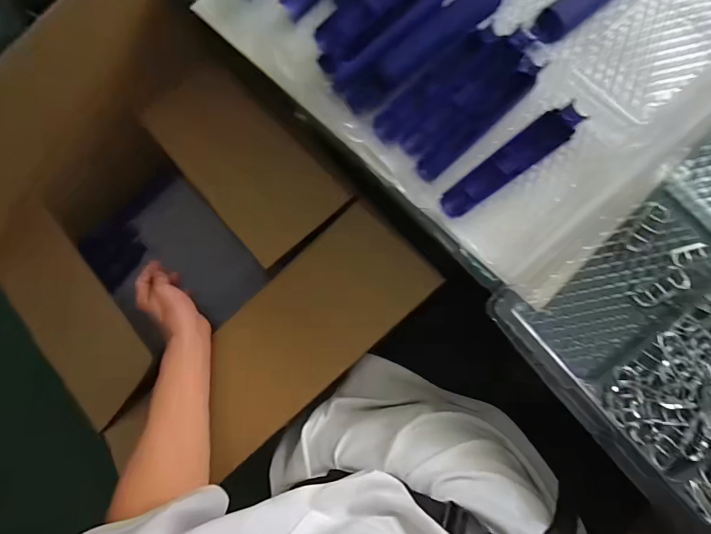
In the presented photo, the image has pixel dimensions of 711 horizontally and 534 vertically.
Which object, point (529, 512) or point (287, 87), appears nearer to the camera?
point (529, 512)

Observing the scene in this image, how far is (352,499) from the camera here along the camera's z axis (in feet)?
0.965

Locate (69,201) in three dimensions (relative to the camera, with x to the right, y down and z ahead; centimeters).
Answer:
(-48.9, -11.1, 64.9)

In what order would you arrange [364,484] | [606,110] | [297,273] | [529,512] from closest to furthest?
[364,484] < [529,512] < [606,110] < [297,273]

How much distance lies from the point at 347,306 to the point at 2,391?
50.8 centimetres

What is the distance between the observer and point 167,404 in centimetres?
43.1

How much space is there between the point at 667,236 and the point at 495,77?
0.789 feet

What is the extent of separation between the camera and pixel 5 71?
525 mm

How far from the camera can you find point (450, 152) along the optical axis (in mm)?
387

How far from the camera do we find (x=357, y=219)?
542 mm

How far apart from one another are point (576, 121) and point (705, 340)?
24.1 centimetres

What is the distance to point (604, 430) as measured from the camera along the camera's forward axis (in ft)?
1.021

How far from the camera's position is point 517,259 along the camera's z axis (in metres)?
0.366

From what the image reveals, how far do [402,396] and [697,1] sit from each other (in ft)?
1.852

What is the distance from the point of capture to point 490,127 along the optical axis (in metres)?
0.377

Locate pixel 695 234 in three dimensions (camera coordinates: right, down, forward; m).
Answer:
(0.342, -0.032, 0.345)

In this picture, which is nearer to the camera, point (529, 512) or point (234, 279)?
point (529, 512)

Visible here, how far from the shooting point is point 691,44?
14.83 inches

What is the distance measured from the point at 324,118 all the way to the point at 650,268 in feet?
1.240

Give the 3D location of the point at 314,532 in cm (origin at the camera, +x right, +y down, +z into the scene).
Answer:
(-2.9, 19.3, 25.7)

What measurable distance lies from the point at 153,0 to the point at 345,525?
2.187ft

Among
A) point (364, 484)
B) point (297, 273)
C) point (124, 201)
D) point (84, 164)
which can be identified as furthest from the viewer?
point (124, 201)

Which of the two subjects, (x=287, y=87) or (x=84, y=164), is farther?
(x=84, y=164)
